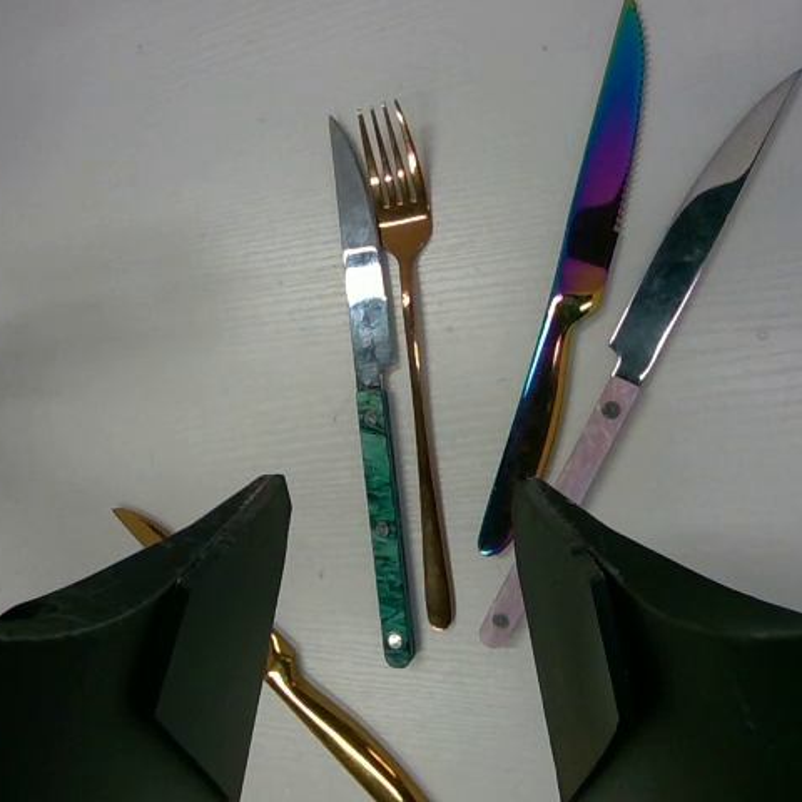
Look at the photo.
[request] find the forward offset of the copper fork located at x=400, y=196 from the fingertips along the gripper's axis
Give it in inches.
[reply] Something like 6.3 inches.
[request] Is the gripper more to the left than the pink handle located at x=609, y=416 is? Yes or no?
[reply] Yes
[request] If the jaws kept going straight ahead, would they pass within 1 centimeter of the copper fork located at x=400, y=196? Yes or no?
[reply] No
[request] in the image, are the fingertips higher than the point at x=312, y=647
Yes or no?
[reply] Yes.
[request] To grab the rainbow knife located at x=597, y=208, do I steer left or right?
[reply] Right, judging by the image.
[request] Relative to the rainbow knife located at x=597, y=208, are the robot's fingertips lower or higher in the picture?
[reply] In the picture, the robot's fingertips appear lower than the rainbow knife located at x=597, y=208.
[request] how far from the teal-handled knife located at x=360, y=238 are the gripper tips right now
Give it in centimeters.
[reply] Around 15.9 centimeters, I'd say.
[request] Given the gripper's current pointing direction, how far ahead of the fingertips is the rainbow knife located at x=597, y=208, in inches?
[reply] Around 5.2 inches to go.
